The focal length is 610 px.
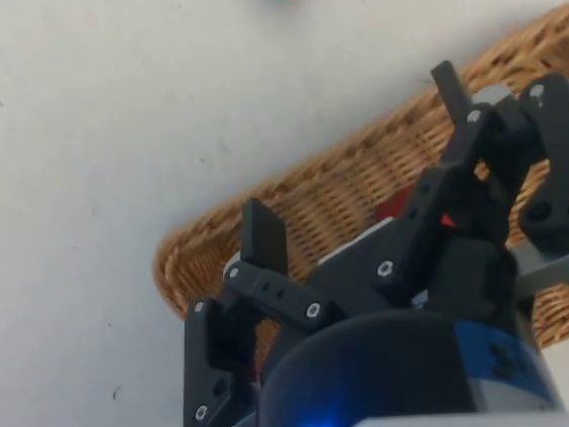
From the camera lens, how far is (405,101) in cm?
38.0

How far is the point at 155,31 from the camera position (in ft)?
1.167

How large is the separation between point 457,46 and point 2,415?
453 mm

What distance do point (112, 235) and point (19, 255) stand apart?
2.69 inches

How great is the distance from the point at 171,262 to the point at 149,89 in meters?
0.106

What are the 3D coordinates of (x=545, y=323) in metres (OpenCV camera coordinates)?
(0.173, 0.073, 0.411)

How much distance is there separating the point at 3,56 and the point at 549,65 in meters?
0.317

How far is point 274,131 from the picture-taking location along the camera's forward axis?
38.8 cm

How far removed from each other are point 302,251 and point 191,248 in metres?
0.089

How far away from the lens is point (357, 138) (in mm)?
327

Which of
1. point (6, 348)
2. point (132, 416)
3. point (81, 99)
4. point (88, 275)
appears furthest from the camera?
point (132, 416)

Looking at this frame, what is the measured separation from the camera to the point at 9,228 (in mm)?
420

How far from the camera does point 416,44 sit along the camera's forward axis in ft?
1.189

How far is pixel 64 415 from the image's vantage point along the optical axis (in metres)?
0.512

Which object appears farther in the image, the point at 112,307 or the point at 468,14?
the point at 112,307

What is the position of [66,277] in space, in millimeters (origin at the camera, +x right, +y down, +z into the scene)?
(-157, 46, 441)

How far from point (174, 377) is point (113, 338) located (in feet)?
0.196

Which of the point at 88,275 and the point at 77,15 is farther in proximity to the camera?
the point at 88,275

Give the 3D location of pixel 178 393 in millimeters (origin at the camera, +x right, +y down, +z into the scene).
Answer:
(-88, 148, 502)

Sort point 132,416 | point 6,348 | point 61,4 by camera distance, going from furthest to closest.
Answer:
point 132,416
point 6,348
point 61,4

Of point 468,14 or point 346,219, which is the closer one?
point 468,14

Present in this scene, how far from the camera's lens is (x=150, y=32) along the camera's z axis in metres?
0.356

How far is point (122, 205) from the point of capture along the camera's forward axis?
1.352 feet
